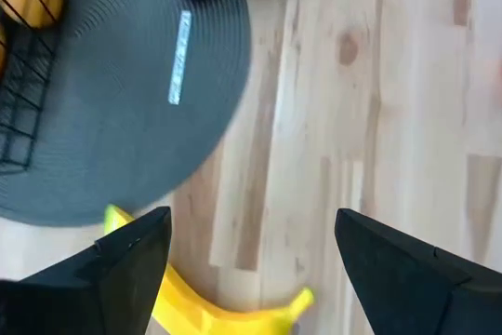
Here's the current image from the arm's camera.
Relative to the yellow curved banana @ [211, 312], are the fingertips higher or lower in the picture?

higher

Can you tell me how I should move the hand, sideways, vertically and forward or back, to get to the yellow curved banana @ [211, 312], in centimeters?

2.8 cm left, 13.8 cm down and 9.6 cm forward

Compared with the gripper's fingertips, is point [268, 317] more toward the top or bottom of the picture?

bottom

